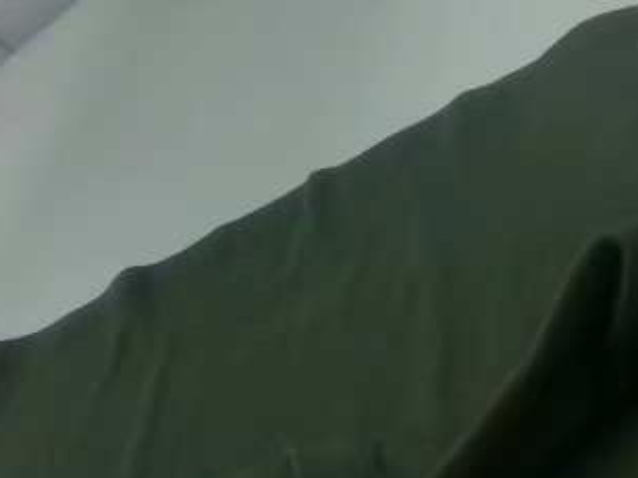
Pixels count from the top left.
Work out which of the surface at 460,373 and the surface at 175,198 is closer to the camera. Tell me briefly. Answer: The surface at 460,373, it seems.
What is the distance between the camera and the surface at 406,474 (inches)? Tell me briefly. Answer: Somewhere near 15.6 inches.
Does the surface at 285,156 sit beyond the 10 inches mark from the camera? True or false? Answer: true
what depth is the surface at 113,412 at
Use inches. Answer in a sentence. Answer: It's 22.9 inches away.
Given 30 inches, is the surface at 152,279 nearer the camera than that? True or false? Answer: true
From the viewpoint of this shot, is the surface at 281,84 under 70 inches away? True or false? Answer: true
